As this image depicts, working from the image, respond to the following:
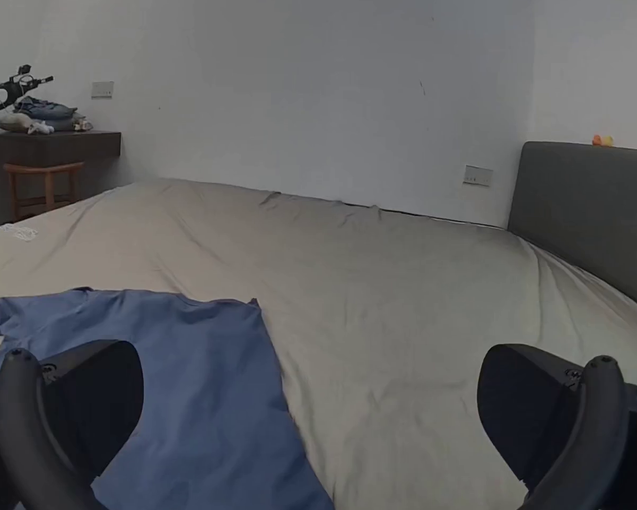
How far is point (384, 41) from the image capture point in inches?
47.21

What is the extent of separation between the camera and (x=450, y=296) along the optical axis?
68.3 centimetres

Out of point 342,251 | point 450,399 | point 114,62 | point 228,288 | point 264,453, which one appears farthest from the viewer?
point 114,62

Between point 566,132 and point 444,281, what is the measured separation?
3.577ft

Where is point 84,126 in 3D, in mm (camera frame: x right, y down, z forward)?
(-1297, -644, 1213)

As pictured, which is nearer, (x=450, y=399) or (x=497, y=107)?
(x=450, y=399)

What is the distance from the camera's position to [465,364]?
0.456 metres

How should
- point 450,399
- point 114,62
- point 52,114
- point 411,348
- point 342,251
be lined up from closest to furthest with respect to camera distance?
point 450,399 → point 411,348 → point 342,251 → point 52,114 → point 114,62

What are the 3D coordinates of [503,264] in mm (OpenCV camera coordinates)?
(642, 56, 932)

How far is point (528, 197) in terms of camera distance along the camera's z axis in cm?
131.4

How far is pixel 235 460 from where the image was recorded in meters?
0.267

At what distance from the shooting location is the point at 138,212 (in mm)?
904

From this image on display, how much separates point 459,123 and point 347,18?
2.605ft

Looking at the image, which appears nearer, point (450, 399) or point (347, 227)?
point (450, 399)

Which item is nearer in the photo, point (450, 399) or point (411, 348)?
point (450, 399)

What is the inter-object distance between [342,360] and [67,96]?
83.65 inches

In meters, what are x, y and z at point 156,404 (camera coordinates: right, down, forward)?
(-0.190, 0.189, 0.307)

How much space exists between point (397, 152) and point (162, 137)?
49.33 inches

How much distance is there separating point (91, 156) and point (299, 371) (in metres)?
1.515

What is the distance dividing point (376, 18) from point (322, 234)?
1.127 m

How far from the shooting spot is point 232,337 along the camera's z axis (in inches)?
17.35

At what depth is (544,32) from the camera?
40.47 inches

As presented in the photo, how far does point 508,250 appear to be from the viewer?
108.5 centimetres
